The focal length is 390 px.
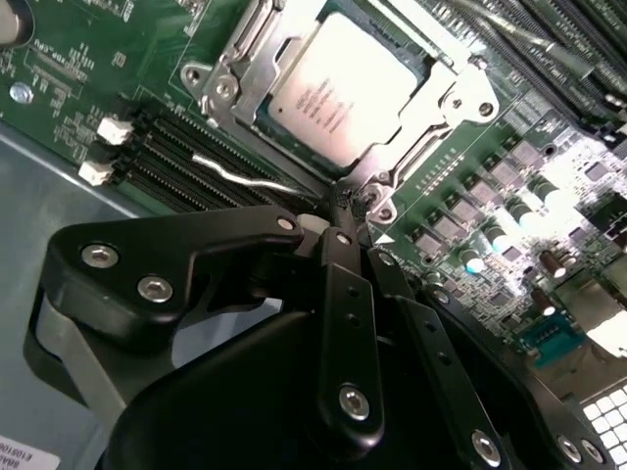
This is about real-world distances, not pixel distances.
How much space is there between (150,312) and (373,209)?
0.364 ft

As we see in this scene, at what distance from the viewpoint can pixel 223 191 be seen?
0.166 m

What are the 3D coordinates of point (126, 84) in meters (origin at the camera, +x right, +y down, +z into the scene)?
(-0.071, -0.056, 0.147)

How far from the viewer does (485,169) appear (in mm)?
153

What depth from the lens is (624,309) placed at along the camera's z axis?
0.152 m

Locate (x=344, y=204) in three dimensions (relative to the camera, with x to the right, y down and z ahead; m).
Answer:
(0.012, -0.011, 0.148)

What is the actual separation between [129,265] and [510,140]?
140mm

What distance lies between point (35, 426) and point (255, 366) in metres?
0.067

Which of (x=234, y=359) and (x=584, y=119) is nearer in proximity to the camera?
(x=234, y=359)

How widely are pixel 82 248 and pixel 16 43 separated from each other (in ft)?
0.378

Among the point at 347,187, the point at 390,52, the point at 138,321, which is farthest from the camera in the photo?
the point at 347,187

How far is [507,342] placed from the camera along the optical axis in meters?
0.201

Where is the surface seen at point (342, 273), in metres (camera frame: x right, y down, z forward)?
(0.008, 0.011, 0.100)

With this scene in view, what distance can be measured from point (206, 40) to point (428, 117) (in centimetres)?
8.4

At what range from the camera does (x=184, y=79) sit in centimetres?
14.4

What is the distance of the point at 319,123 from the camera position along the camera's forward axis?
142mm

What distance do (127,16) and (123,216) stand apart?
0.078 metres

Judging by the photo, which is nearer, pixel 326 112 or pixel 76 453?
pixel 76 453

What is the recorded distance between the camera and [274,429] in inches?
2.46

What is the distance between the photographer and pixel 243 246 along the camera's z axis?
0.325 feet

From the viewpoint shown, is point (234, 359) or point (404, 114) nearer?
point (234, 359)

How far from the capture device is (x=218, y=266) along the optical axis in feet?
0.314

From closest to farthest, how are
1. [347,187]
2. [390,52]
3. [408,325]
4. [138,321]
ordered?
[138,321] → [408,325] → [390,52] → [347,187]
